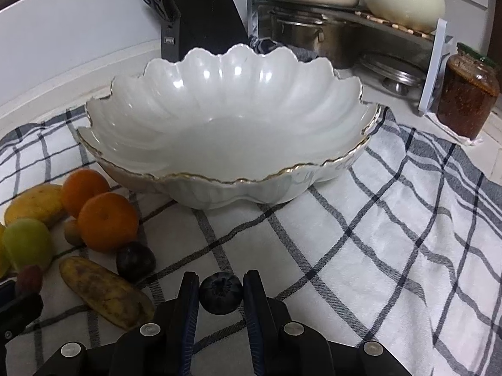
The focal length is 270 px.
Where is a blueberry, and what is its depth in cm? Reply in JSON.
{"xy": [221, 293], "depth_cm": 11.4}
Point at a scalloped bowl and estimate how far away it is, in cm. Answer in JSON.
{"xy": [345, 163], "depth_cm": 17.1}
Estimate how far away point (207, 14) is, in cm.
36.7
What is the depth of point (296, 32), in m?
0.400
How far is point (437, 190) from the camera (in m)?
0.203
